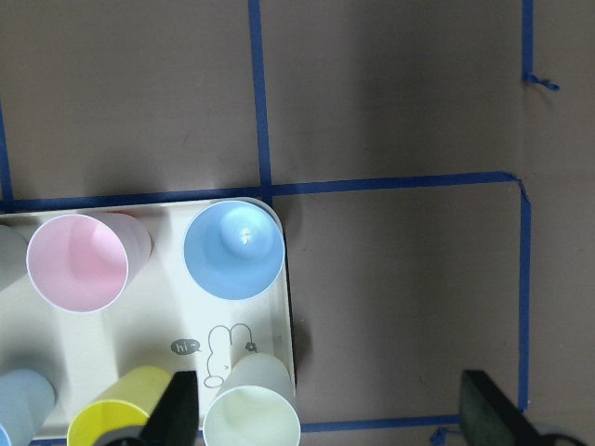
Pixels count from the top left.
fingers to the cup seen at (x=84, y=257) forward along the approach axis ... 21.8 cm.
the cup seen at (x=84, y=257) left/right from fingers ... Left by 20.3 cm.
vertical aim offset for the cup seen at (x=84, y=257), gripper frame ... Up by 0.4 cm.
